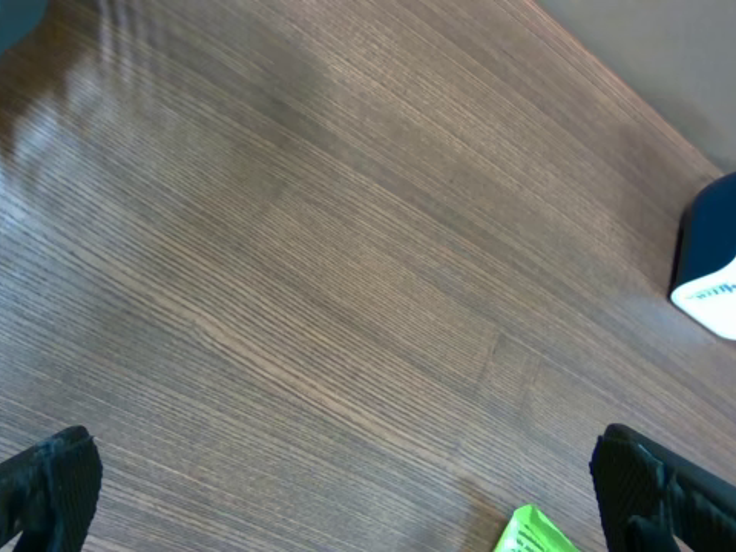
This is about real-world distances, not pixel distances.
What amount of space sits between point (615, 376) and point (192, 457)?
29.1cm

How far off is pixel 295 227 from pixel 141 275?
0.279 ft

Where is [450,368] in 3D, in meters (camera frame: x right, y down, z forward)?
(0.049, 0.056, 0.302)

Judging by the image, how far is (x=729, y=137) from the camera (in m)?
0.466

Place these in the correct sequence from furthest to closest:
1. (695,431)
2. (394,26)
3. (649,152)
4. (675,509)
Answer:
(649,152) > (695,431) > (394,26) > (675,509)

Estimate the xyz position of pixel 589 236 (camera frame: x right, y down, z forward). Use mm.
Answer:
(168, -30, 383)

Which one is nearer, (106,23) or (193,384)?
(193,384)

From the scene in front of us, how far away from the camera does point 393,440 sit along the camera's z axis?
27.5 centimetres

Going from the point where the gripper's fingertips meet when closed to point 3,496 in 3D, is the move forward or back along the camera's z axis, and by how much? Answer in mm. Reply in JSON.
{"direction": "back", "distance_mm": 27}

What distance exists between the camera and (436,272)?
31.4cm

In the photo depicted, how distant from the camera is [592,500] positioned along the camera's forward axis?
32.5 centimetres

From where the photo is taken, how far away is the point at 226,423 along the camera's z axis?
239mm

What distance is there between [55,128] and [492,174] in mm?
269

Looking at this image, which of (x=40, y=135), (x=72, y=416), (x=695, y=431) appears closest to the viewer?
(x=72, y=416)

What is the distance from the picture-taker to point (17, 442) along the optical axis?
20.1cm

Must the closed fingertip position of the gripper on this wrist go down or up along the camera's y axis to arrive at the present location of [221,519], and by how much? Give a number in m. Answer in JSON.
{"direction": "down", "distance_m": 0.079}

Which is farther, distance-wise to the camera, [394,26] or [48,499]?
[394,26]

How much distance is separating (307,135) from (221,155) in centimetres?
5.5

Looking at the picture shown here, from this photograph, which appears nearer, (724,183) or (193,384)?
(193,384)

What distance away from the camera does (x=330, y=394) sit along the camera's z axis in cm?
26.5

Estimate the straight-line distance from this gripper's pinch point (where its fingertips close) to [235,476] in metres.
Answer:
0.164

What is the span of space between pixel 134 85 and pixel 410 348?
210mm

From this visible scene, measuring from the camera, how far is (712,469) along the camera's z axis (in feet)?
1.250

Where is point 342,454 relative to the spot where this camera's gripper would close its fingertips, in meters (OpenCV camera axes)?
(-0.009, 0.060, 0.166)

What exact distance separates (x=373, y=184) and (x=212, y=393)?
155mm

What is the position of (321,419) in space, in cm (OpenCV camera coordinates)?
(-2.5, 7.5, 26.0)

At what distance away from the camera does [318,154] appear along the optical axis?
0.976 ft
